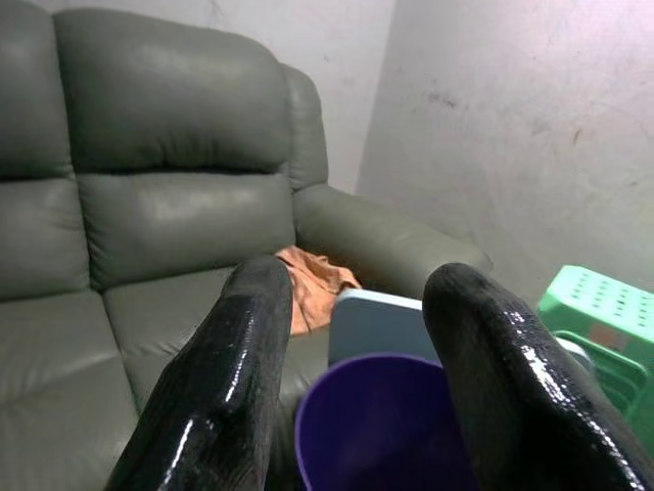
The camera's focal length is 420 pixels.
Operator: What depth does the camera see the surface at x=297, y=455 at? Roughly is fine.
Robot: Roughly 40 centimeters
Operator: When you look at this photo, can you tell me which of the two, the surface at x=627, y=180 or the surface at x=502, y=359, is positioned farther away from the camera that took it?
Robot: The surface at x=627, y=180
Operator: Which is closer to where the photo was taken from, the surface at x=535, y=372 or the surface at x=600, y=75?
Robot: The surface at x=535, y=372
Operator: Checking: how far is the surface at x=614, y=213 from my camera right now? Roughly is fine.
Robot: Roughly 104 centimeters
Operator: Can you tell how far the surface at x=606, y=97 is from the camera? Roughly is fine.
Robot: Roughly 103 centimeters
